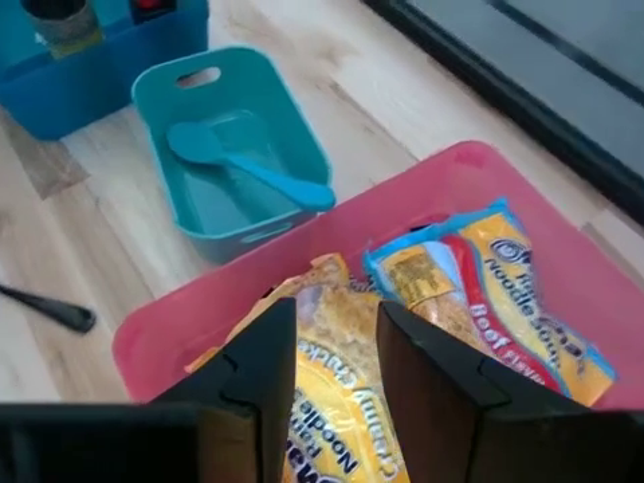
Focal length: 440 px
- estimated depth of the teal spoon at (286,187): 27.3 centimetres
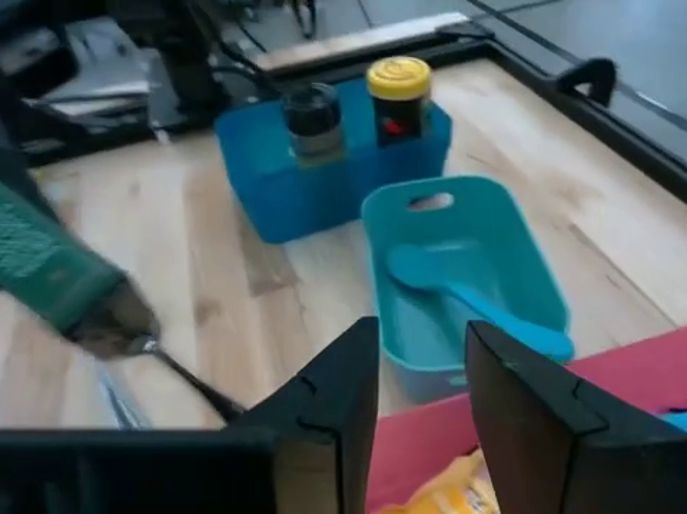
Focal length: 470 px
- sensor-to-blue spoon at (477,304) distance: 27.0 centimetres
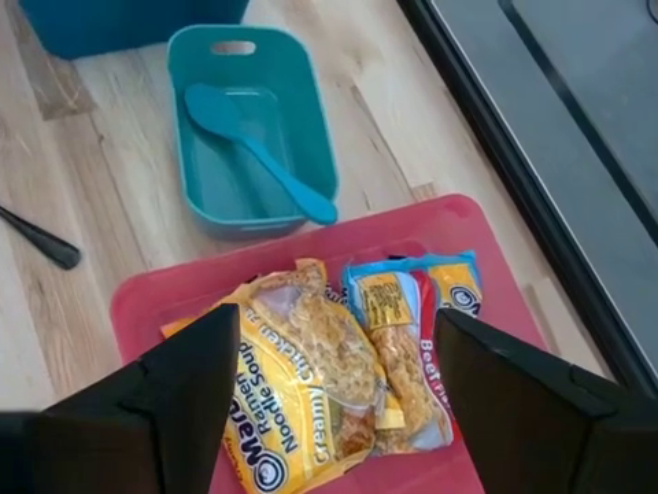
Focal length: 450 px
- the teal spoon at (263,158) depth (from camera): 31.5 centimetres
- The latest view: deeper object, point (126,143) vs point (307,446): point (126,143)
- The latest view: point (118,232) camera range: 30.8 centimetres
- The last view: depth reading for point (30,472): 3.4 centimetres
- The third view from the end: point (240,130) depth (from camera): 36.0 centimetres
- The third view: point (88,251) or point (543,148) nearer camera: point (88,251)
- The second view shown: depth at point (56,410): 31.6 centimetres
